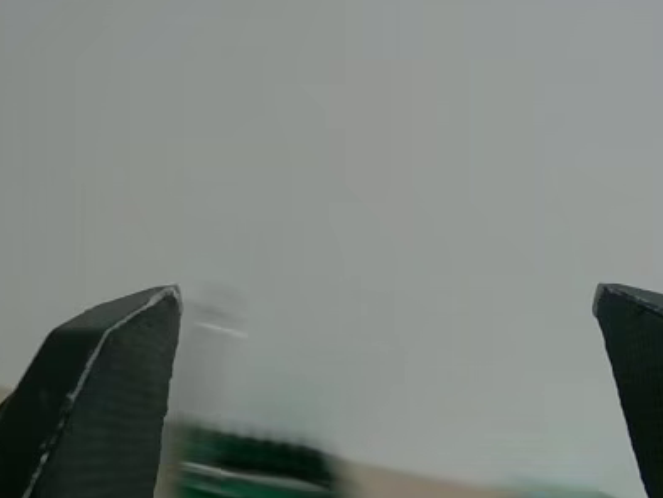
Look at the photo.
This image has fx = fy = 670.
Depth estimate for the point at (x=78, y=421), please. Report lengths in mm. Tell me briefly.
Around 65 mm.
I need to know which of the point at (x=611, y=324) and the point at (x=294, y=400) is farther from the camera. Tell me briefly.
The point at (x=294, y=400), by depth.
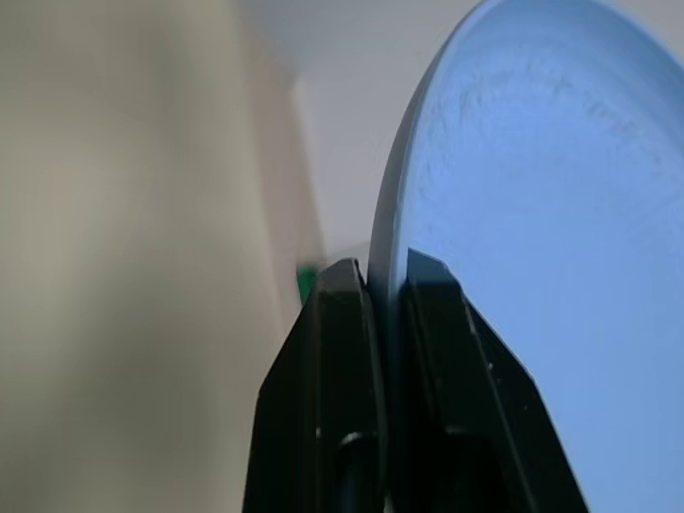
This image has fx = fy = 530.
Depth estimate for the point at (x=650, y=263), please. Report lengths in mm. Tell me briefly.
Around 181 mm.
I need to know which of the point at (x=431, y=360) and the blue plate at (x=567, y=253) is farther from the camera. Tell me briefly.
The blue plate at (x=567, y=253), by depth.
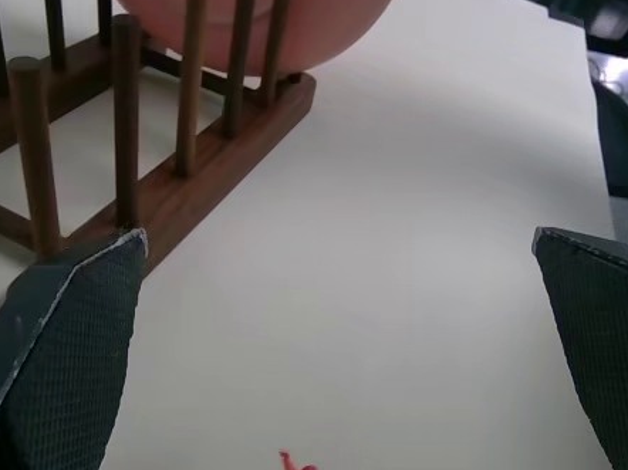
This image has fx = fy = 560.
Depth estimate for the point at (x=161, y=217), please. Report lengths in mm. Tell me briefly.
Around 211 mm.
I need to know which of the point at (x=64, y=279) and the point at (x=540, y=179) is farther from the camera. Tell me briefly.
The point at (x=540, y=179), by depth.
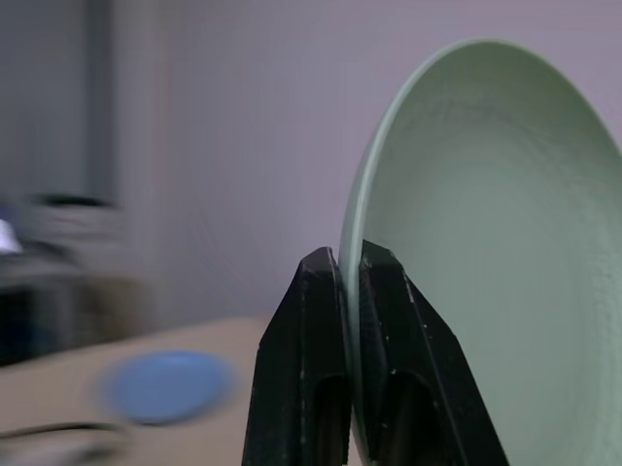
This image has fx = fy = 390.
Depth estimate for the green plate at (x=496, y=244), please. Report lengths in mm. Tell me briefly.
Around 146 mm.
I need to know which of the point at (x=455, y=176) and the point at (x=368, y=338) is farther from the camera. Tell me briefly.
The point at (x=455, y=176), by depth.
